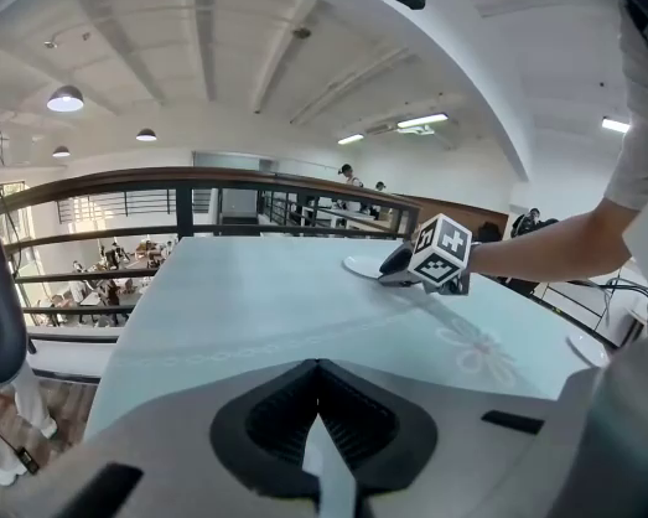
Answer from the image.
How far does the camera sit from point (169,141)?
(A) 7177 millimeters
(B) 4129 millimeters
(B) 4129 millimeters

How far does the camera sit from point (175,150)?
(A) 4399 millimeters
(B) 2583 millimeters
(A) 4399 millimeters

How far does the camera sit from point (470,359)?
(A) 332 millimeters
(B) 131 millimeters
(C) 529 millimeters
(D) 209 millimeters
(D) 209 millimeters

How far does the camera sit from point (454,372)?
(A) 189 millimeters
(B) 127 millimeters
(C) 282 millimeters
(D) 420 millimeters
(A) 189 millimeters

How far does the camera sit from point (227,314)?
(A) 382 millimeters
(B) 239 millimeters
(B) 239 millimeters

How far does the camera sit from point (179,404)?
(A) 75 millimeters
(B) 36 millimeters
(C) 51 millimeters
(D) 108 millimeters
(D) 108 millimeters

